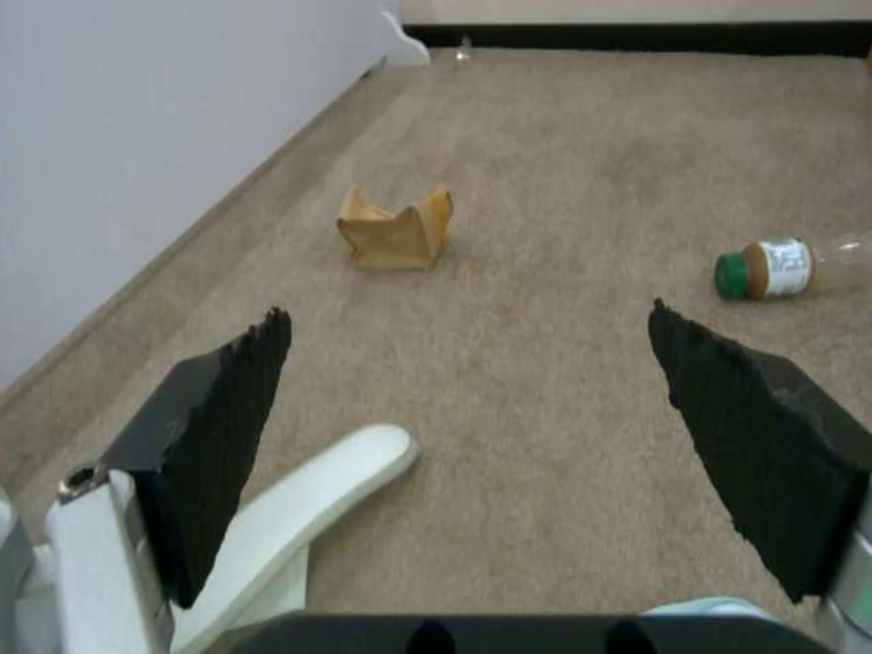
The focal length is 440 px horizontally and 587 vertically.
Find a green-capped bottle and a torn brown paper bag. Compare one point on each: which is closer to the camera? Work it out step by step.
Green-capped bottle: at (768, 271), depth: about 51.6 cm
Torn brown paper bag: at (397, 232), depth: about 63.2 cm
Compare the depths: 51.6 < 63.2
Answer: green-capped bottle
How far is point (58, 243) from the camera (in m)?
0.623
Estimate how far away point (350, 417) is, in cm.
52.0
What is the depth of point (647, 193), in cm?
72.0
